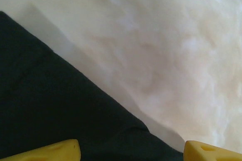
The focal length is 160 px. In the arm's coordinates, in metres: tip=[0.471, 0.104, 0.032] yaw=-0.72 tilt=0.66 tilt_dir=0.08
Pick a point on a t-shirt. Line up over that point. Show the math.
T-shirt: at (62, 112)
Spot straight below the gripper: (121, 141)
Error right in the picture ≈ -0.035 m
Error up in the picture ≈ 0.021 m
Picture right, in the arm's axes = (cos(yaw), sin(yaw)) = (cos(-0.72), sin(-0.72)) = (0.752, -0.659)
Picture up, in the arm's axes = (-sin(yaw), cos(yaw)) = (0.659, 0.752)
Move = error right × picture right + error up × picture up = -0.035 × (0.752, -0.659) + 0.021 × (0.659, 0.752) = (-0.012, 0.039) m
Target = tip + move = (0.471, 0.104) + (-0.012, 0.039) = (0.459, 0.143) m
Distance to move = √((-0.012)² + 0.039²) = 0.041 m
Lined up before moving (within 0.02 m)? 0.041 ≥ 0.02, so no
